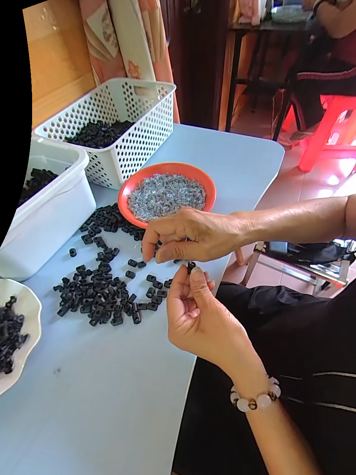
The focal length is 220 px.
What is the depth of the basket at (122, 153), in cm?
54.0
